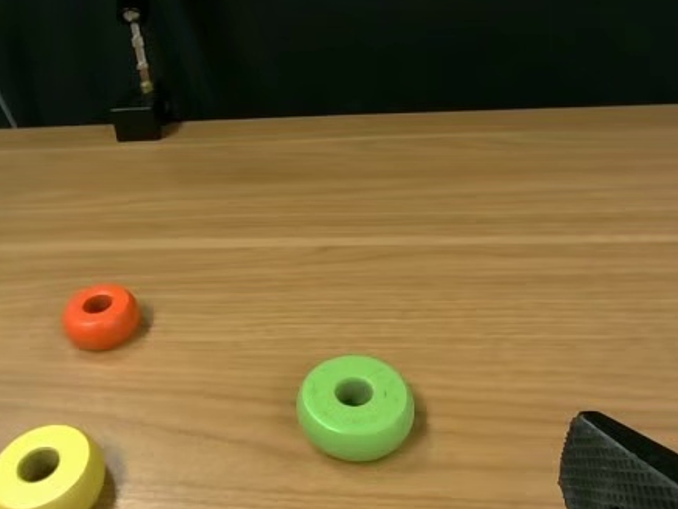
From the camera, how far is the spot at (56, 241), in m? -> 0.431 metres
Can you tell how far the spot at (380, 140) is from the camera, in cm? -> 55.4 centimetres
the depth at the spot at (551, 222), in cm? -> 43.2 centimetres
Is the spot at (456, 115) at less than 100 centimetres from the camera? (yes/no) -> yes
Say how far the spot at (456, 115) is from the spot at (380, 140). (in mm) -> 92 millimetres
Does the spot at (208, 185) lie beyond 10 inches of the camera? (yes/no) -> yes
